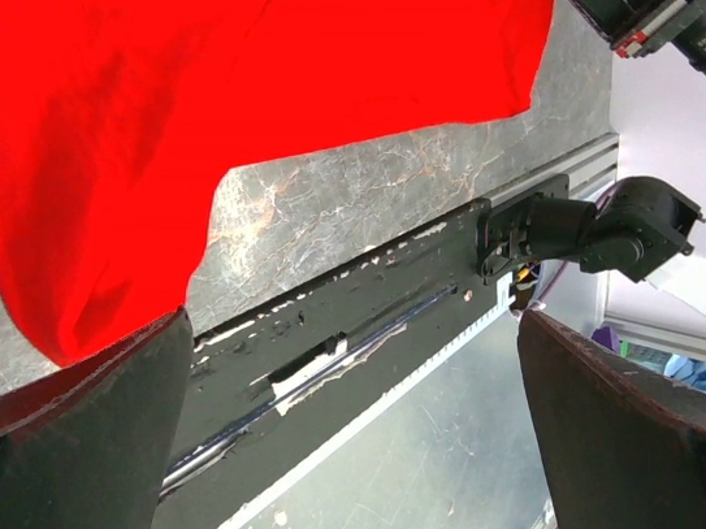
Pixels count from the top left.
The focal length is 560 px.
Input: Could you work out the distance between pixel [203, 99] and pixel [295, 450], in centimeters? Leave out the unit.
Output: 23.2
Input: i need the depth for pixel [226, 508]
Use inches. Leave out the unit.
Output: 13.2
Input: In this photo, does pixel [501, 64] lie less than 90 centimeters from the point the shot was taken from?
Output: Yes
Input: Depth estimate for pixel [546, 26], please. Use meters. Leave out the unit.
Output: 0.485
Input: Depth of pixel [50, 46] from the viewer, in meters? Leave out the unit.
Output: 0.213
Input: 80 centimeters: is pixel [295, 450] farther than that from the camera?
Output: No
